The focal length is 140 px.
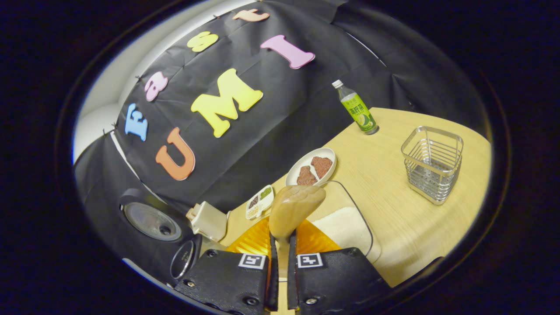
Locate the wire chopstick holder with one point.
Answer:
(431, 162)

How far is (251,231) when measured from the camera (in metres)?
0.102

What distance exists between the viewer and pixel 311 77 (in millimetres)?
567

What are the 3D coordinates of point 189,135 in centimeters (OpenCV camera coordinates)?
(-49.9, -15.7, 66.0)

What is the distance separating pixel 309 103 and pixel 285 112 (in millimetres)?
130

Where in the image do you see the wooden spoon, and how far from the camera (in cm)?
(295, 206), 8.1 cm

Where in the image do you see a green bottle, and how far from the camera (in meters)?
[356,109], 0.350 meters

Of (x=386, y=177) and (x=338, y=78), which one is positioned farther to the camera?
(x=338, y=78)

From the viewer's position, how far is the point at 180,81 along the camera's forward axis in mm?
538

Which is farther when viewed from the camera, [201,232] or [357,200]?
[201,232]

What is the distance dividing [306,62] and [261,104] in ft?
1.122

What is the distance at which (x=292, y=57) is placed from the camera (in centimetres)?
51.4

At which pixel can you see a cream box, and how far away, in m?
(208, 221), 0.480 m

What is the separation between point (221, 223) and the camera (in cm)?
54.3

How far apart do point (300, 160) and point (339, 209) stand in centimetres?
31.5

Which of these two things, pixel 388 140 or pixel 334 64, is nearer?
pixel 388 140

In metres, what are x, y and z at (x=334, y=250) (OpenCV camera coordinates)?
(0.034, 0.063, 0.065)

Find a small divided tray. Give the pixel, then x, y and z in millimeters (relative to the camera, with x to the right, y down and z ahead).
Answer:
(260, 201), at (-75, 187, 546)

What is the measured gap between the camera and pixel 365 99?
0.584m

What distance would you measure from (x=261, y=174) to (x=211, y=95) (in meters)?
0.559

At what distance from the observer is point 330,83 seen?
22.65 inches

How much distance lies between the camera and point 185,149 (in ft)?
2.220
